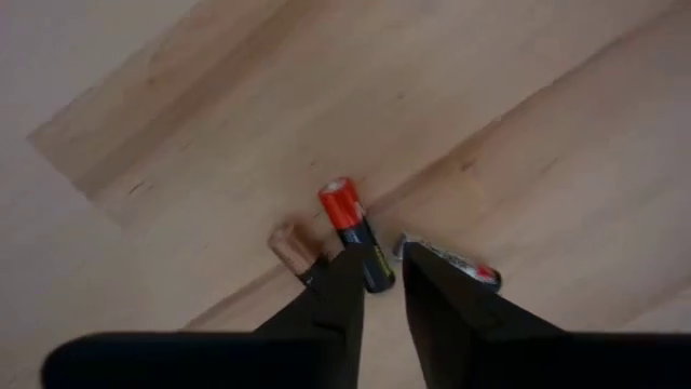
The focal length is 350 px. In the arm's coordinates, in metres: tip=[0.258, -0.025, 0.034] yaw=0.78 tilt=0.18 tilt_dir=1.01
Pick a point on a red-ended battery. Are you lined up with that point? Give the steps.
Red-ended battery: pixel (339, 198)
Going straight down, the gripper lands at: (363, 228)
Error right in the image ≈ -0.009 m
Error up in the image ≈ 0.011 m
Image right, in the arm's axes = (cos(yaw), sin(yaw)) = (cos(0.78), sin(0.78)) = (0.711, 0.703)
Image up, in the arm's axes = (-sin(yaw), cos(yaw)) = (-0.703, 0.711)
Move = error right × image right + error up × image up = -0.009 × (0.711, 0.703) + 0.011 × (-0.703, 0.711) = (-0.014, 0.001) m
Goal = tip + move = (0.258, -0.025) + (-0.014, 0.001) = (0.244, -0.024) m
Distance to move = √((-0.014)² + 0.001²) = 0.014 m
Lined up (within 0.02 m)? 0.014 < 0.02, so yes
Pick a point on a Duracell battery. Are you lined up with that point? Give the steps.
Duracell battery: pixel (296, 249)
Going straight down, the gripper lands at: (363, 228)
Error right in the image ≈ -0.025 m
Error up in the image ≈ -0.011 m
Image right, in the arm's axes = (cos(yaw), sin(yaw)) = (cos(0.78), sin(0.78)) = (0.711, 0.703)
Image up, in the arm's axes = (-sin(yaw), cos(yaw)) = (-0.703, 0.711)
Move = error right × image right + error up × image up = -0.025 × (0.711, 0.703) + (-0.011) × (-0.703, 0.711) = (-0.010, -0.025) m
Goal = tip + move = (0.258, -0.025) + (-0.010, -0.025) = (0.248, -0.050) m
Distance to move = √((-0.010)² + (-0.025)²) = 0.027 m
Lined up (within 0.02 m)? 0.027 ≥ 0.02, so no
